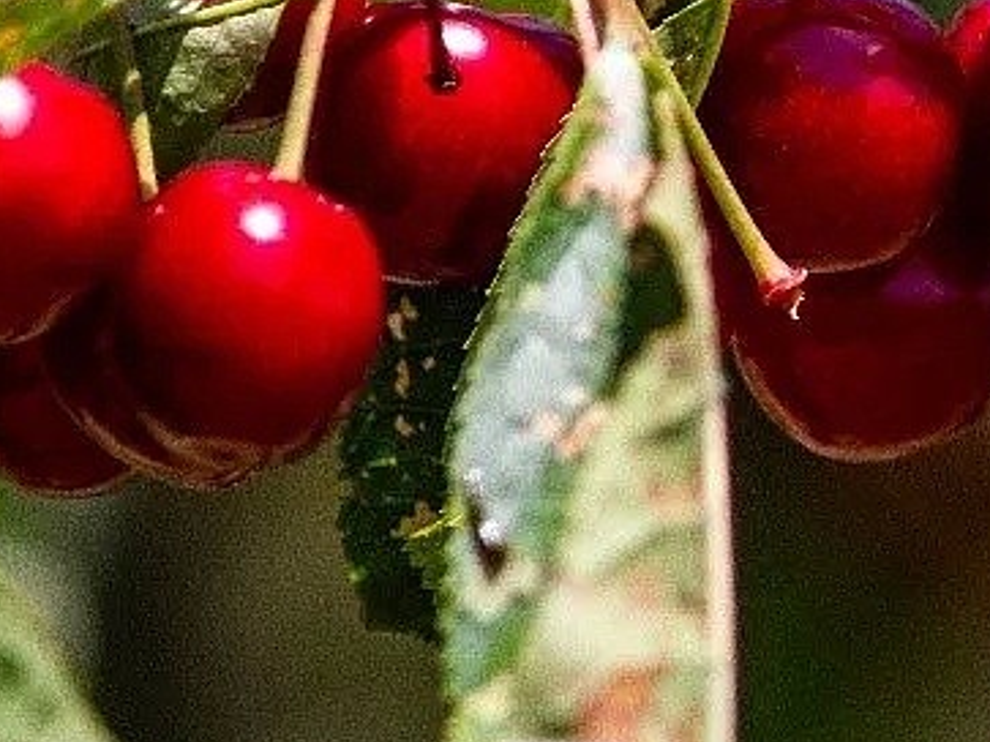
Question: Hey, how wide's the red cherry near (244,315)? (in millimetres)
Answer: 18 millimeters.

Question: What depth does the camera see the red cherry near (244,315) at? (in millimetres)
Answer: 266 millimeters.

